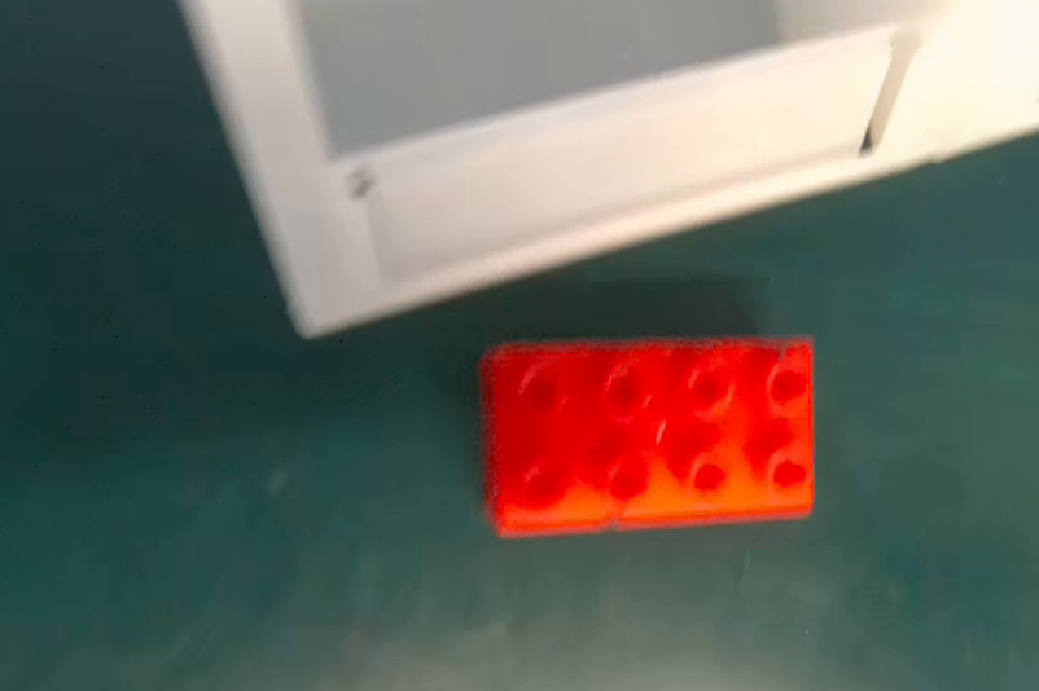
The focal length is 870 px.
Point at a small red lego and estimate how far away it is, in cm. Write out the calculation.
Position in the image: (628, 432)
Edges: (484, 441), (813, 432)
Size in pixels = sqrt((813 - 484)^2 + (441 - 432)^2) = 329 px
Physical size: about 6.5 cm
Distance = focal length * physical size / size in pixels = 870 * 6.5 / 329 = 17.2 cm
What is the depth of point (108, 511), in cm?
16.4
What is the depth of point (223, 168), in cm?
16.5
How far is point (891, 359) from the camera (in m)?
0.196
